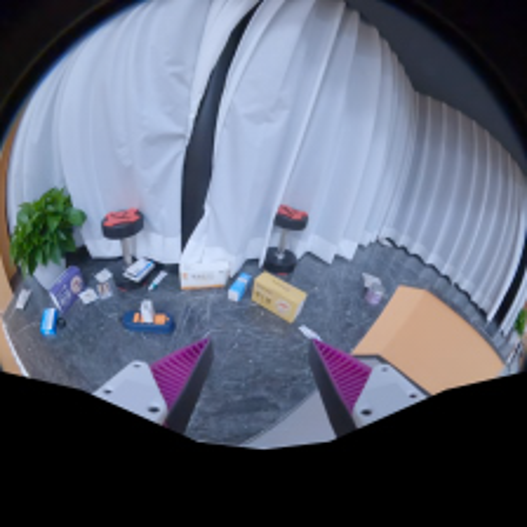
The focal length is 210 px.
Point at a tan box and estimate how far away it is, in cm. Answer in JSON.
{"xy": [285, 299], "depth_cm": 65.2}
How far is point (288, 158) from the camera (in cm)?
63.2
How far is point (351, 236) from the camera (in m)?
1.060
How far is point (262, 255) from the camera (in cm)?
89.2
